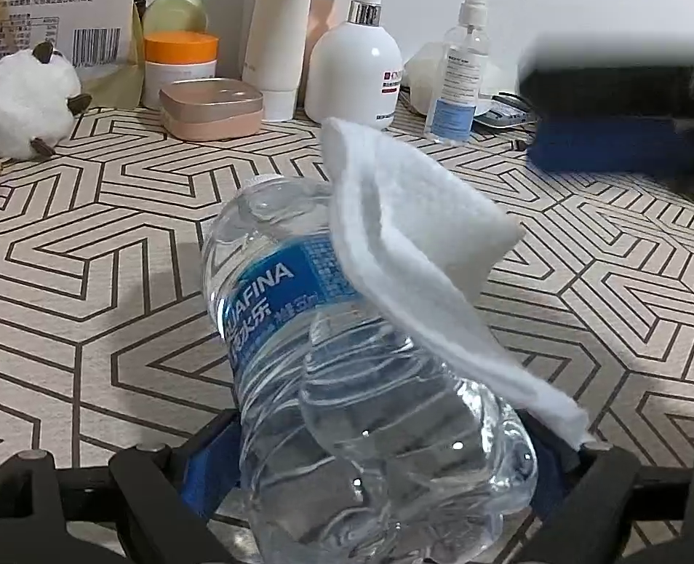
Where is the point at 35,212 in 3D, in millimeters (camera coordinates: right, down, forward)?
(-167, -38, 255)

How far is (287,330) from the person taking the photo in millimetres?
126

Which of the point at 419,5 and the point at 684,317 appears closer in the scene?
the point at 684,317

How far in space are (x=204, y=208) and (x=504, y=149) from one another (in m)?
0.277

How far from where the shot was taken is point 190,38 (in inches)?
15.84

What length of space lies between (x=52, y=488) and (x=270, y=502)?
0.160ft

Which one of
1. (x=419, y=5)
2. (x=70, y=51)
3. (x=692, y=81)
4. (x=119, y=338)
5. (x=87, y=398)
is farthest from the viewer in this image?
(x=419, y=5)

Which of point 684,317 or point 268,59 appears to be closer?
point 684,317

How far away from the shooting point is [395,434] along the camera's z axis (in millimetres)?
107

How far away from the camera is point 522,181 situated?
1.269 ft

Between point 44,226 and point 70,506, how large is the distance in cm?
20.6

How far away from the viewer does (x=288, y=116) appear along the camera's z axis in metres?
0.418

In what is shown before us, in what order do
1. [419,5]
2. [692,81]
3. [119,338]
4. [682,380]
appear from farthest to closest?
[419,5] > [682,380] > [119,338] > [692,81]

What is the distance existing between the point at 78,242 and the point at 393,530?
204 mm

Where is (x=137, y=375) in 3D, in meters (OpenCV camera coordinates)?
(-0.073, 0.032, 0.176)

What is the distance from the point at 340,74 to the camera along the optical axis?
0.392m

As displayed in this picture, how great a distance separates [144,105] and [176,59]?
0.047 metres

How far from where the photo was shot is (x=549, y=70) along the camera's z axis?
0.109 meters

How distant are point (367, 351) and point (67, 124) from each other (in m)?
0.292

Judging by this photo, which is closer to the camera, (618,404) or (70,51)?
(618,404)

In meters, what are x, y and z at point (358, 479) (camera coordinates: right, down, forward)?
(0.002, 0.040, 0.106)

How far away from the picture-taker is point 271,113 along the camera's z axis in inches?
16.08

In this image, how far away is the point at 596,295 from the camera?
0.878ft
